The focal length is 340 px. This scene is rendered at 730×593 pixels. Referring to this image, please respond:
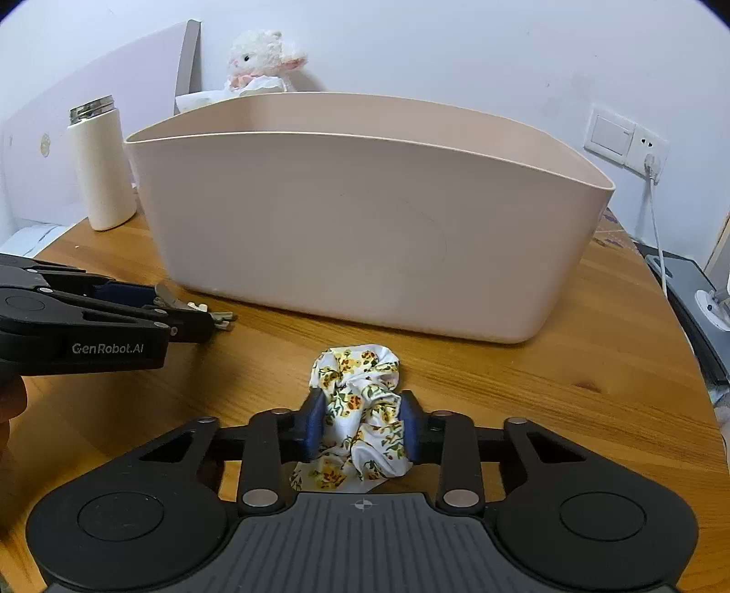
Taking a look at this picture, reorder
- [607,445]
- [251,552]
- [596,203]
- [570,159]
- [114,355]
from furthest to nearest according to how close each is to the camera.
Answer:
[570,159]
[607,445]
[596,203]
[114,355]
[251,552]

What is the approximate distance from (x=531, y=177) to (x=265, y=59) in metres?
0.531

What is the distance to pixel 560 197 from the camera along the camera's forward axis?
0.405 feet

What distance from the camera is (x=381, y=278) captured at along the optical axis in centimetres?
17.4

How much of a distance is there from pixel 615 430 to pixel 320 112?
36.0 cm

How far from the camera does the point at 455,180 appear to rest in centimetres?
12.8

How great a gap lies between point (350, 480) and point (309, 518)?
0.231ft

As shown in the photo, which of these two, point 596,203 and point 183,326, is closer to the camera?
point 596,203

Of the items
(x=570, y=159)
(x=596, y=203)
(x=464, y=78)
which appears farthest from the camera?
(x=464, y=78)

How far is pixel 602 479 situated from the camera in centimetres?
5.3

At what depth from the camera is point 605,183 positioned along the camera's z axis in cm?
14.1

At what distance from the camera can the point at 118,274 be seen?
0.795ft

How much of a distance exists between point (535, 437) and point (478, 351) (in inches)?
5.04

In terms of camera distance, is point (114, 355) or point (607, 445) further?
point (607, 445)

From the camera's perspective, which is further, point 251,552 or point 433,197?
point 433,197

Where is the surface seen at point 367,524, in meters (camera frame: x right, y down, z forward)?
(0.001, 0.035, 0.051)

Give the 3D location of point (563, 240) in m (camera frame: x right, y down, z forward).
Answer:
(0.096, -0.038, 0.139)

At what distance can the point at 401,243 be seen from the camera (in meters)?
0.156

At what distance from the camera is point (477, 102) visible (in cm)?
46.8

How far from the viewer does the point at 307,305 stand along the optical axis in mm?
198

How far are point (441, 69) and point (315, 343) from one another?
52.5 centimetres

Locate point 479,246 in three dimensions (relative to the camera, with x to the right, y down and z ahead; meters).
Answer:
(0.055, -0.034, 0.150)

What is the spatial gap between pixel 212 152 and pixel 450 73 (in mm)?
509
